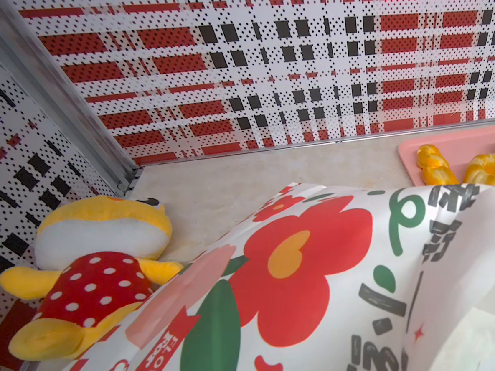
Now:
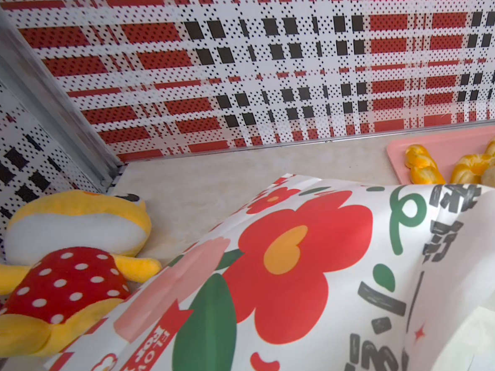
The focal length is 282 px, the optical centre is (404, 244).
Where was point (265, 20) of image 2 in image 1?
[277, 22]
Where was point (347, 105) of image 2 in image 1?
[358, 105]
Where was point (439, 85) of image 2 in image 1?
[449, 83]
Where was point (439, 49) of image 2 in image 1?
[449, 48]
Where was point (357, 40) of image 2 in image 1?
[368, 41]
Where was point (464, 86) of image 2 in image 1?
[474, 84]
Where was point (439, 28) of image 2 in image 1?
[450, 27]
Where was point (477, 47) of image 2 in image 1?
[487, 44]
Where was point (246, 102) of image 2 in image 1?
[258, 105]
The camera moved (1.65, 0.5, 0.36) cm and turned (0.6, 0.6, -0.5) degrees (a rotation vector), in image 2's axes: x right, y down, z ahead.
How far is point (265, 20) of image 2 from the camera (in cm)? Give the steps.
Same point in image 1: (277, 22)
Lens distortion: small, but non-square pixels can throw off triangulation
Depth by eye ≈ 44.2 cm
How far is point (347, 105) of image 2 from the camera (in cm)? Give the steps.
Same point in image 1: (358, 105)
Lens distortion: small, but non-square pixels can throw off triangulation
Depth by eye ≈ 57.1 cm
